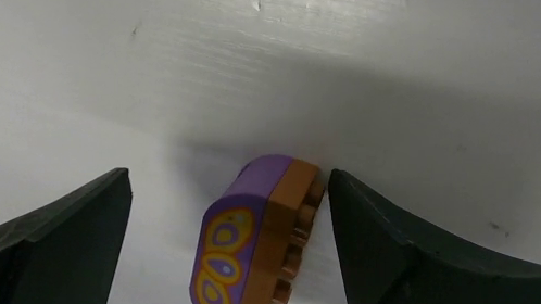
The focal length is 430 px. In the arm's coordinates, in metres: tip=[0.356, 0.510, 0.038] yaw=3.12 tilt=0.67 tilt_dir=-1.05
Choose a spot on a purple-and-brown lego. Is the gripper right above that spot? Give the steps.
Purple-and-brown lego: pixel (252, 254)
Spot straight below the gripper: (228, 180)
Offset right in the image ≈ 0.016 m
Offset up in the image ≈ -0.015 m
Image right, in the arm's axes = (cos(yaw), sin(yaw)) = (cos(3.12), sin(3.12)) = (-1.000, 0.022)
Image up, in the arm's axes = (-sin(yaw), cos(yaw)) = (-0.022, -1.000)
Move = offset right · image right + offset up · image up = 0.016 · (-1.000, 0.022) + (-0.015) · (-0.022, -1.000) = (-0.016, 0.015) m
Target = tip + move = (0.356, 0.510) + (-0.016, 0.015) = (0.340, 0.525) m
Distance to move = √((-0.016)² + 0.015²) = 0.022 m
Lined up (within 0.02 m)? 0.022 ≥ 0.02, so no
